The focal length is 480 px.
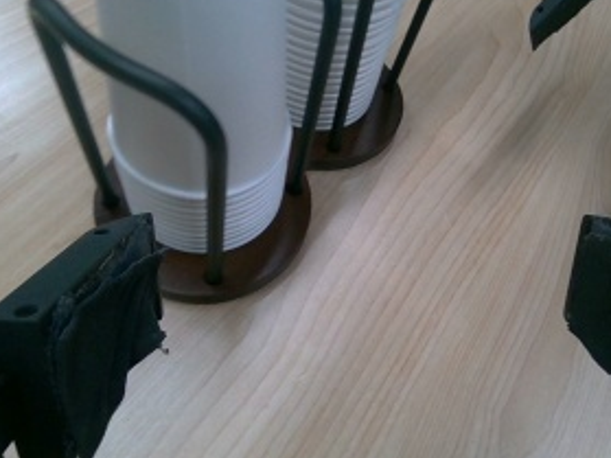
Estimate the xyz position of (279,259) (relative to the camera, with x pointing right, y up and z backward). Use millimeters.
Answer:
(-12, -15, -230)

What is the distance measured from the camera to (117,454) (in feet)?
0.62

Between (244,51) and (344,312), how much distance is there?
0.13m

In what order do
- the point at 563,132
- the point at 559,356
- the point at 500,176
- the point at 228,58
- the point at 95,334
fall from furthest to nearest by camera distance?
the point at 563,132
the point at 500,176
the point at 559,356
the point at 228,58
the point at 95,334

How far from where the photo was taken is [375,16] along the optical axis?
0.712 ft

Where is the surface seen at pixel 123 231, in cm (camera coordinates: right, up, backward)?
(-3.3, 0.0, -8.8)

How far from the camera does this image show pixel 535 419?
21.6cm

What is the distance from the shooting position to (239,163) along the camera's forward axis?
179 millimetres

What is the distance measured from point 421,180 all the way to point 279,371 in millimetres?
139

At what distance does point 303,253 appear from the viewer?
245mm

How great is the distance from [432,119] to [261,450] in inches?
8.68

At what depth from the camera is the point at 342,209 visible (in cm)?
26.1

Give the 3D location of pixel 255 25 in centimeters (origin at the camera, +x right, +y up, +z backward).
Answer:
(-1.5, 6.0, -14.1)

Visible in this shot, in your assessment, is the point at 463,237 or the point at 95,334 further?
the point at 463,237

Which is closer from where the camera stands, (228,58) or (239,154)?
(228,58)

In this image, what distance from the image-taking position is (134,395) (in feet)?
0.66

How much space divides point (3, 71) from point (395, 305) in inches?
10.28

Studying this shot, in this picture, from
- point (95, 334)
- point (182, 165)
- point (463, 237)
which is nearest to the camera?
point (95, 334)

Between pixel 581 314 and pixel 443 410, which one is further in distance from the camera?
pixel 443 410

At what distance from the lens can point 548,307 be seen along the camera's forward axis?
0.810 feet

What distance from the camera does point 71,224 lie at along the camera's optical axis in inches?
9.29

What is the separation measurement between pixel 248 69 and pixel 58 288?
0.10 m

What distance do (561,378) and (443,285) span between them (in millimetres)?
71
